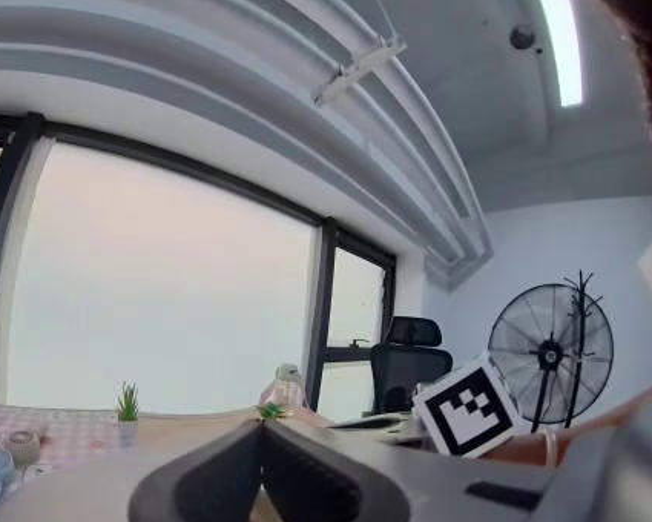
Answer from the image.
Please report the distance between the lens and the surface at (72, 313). Depth: 0.53 m.
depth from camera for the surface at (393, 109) I'd say 1.06 m.
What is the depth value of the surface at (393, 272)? Around 2.23 m.
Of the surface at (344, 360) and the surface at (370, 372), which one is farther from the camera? The surface at (370, 372) is more distant.
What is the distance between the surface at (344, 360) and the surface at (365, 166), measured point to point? roughly 1.29 m
